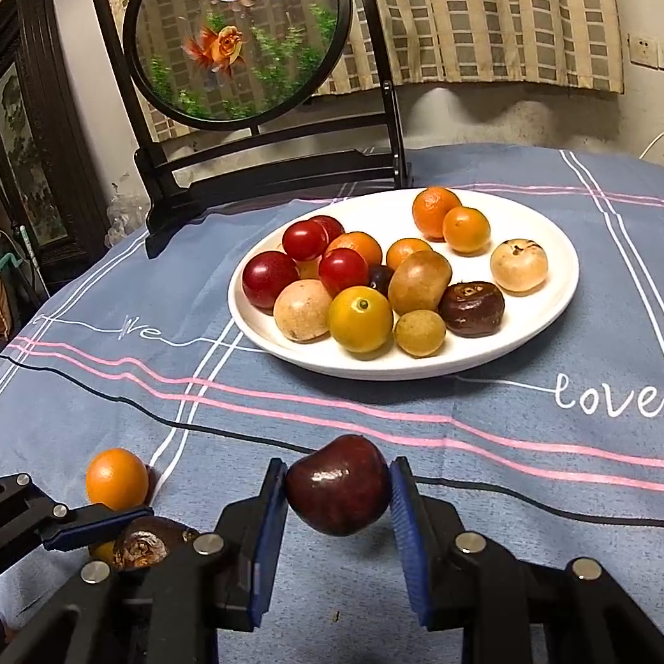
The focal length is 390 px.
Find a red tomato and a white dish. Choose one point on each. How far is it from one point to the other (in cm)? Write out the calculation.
Red tomato: at (344, 268), depth: about 23.2 cm
White dish: at (383, 217), depth: about 35.3 cm
Difference across the image: about 9.3 cm
Depth difference = 35.3 - 23.2 = 12.1 cm
Distance = sqrt(difference across the image^2 + depth difference^2) = sqrt(9.3^2 + 12.1^2) = 15.3 cm
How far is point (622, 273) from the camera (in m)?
0.24
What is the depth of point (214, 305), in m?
0.32
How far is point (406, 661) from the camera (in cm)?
11.6
